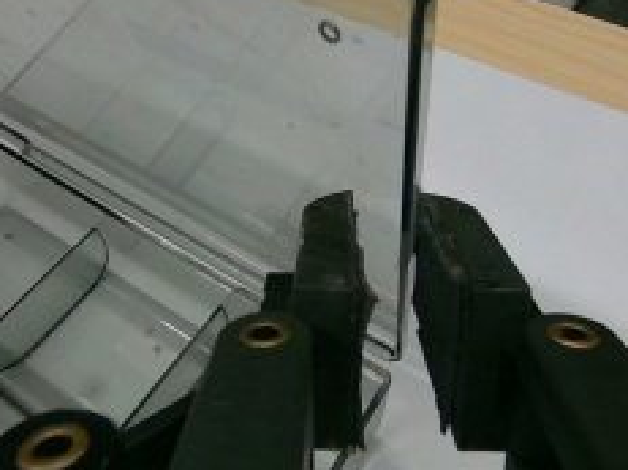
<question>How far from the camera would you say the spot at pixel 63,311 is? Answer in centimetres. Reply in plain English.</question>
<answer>22.4 cm.</answer>
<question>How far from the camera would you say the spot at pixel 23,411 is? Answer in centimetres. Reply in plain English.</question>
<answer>20.4 cm.</answer>
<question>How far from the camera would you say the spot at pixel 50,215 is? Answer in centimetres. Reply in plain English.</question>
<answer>25.1 cm.</answer>
